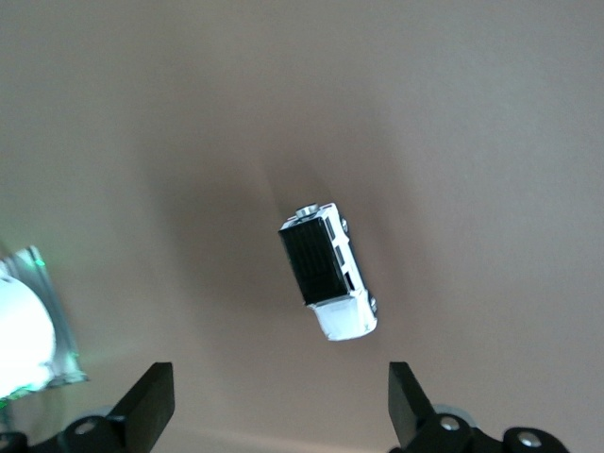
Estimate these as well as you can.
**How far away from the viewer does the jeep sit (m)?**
approx. 0.307 meters

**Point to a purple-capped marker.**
I can't find the purple-capped marker in this picture.

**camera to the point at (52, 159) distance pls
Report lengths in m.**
approx. 0.440 meters

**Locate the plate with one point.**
I can't find the plate in this picture.

